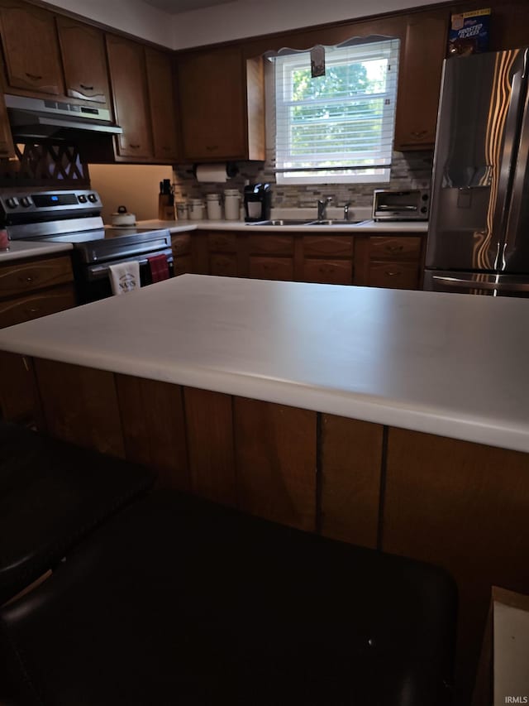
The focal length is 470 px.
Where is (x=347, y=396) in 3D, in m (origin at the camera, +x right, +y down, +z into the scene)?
(0.12, 0.06, 0.65)

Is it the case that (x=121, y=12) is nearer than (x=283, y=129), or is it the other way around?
(x=121, y=12)

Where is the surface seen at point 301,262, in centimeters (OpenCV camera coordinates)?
(26, -64, 335)

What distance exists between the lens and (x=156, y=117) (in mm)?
3619

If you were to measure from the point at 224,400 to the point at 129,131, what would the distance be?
3.20 meters

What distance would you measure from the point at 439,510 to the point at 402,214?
2973mm

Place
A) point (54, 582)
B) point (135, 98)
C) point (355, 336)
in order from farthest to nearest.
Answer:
point (135, 98), point (355, 336), point (54, 582)

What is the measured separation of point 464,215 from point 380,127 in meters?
1.31

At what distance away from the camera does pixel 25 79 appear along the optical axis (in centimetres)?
264

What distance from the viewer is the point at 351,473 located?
774mm

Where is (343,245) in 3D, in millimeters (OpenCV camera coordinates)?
(538, -732, 3189)

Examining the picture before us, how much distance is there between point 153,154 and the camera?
3643mm

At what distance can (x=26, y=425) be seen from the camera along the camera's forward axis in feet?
7.97

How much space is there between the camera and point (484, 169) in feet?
8.51

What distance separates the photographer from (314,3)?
10.6 feet

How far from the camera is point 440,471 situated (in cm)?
70

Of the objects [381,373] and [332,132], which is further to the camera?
[332,132]

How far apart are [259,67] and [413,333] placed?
356 cm

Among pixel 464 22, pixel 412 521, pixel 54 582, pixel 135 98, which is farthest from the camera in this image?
pixel 135 98

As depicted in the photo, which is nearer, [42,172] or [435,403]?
[435,403]

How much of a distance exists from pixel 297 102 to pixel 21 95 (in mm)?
2050

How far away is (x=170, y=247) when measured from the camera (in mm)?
3344

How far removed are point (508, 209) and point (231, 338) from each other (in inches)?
92.4
